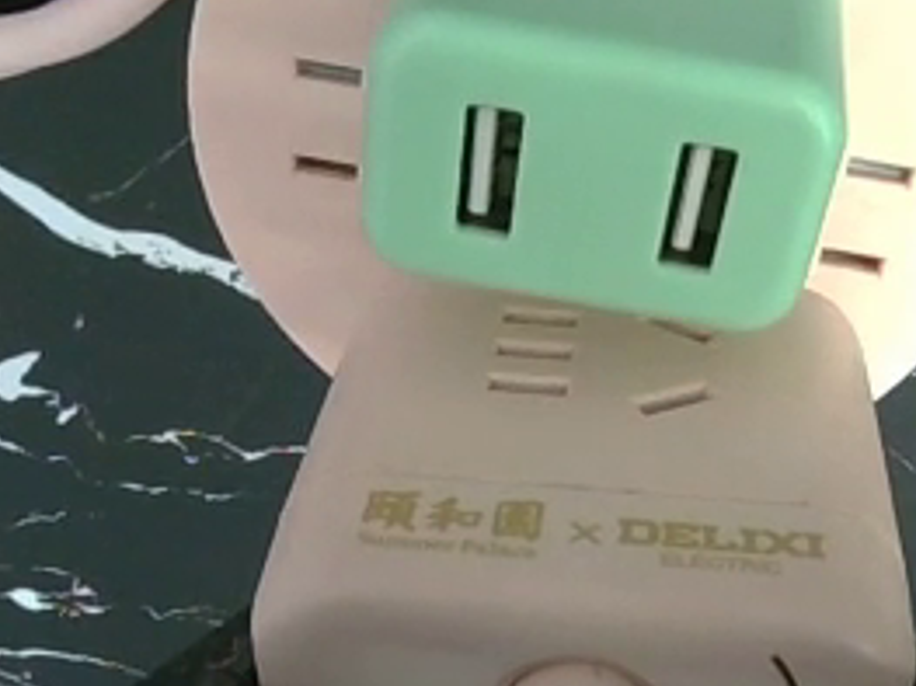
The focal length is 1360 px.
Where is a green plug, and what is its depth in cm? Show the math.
Location: (611, 53)
Opposite edges: (375, 45), (845, 129)
Apparent size = √((845 - 375)² + (129 - 45)²) = 477 px
Physical size ≈ 3.9 cm
Depth = focal length × physical size / apparent size = 1360 × 3.9 / 477 = 11.1 cm
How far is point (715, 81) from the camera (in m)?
0.108
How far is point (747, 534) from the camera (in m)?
0.115
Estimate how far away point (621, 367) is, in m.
0.130
